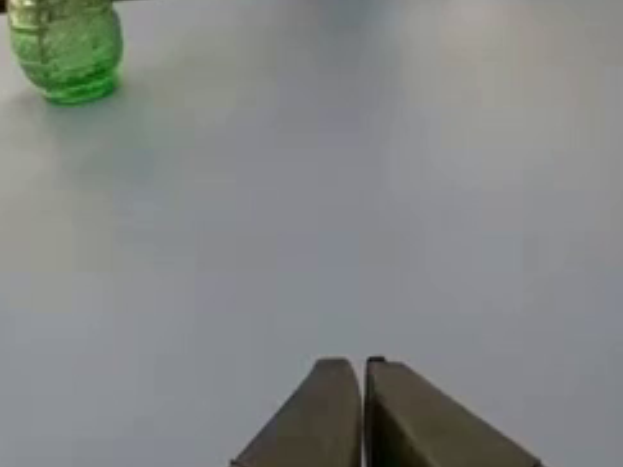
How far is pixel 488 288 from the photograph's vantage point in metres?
0.34

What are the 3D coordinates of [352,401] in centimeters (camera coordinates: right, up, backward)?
(0.4, -1.8, -8.9)

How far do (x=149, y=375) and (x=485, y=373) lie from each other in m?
0.13

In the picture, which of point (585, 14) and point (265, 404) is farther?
point (585, 14)

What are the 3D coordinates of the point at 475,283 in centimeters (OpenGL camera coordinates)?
(6.7, -2.1, -34.2)

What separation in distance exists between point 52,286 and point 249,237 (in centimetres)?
9.4

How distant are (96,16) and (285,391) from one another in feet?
1.15

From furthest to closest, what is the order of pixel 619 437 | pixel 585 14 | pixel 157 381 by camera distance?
pixel 585 14 > pixel 157 381 > pixel 619 437

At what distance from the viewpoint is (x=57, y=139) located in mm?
522

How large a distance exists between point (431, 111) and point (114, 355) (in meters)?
0.25

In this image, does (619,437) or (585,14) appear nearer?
(619,437)

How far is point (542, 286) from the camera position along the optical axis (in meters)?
0.34

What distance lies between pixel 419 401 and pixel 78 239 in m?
0.35

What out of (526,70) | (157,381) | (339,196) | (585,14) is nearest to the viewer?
(157,381)

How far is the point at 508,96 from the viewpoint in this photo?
0.49 m

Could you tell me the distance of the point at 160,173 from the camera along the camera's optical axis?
0.46 metres

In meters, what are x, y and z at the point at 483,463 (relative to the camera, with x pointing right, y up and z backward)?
(0.015, -0.021, -0.075)

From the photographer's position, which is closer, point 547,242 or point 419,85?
point 547,242

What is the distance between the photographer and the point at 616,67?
1.657 ft

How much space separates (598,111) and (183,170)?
0.760 feet

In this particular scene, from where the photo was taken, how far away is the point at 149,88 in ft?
1.89

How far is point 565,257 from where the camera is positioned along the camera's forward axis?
351mm

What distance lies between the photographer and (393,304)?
0.34 m
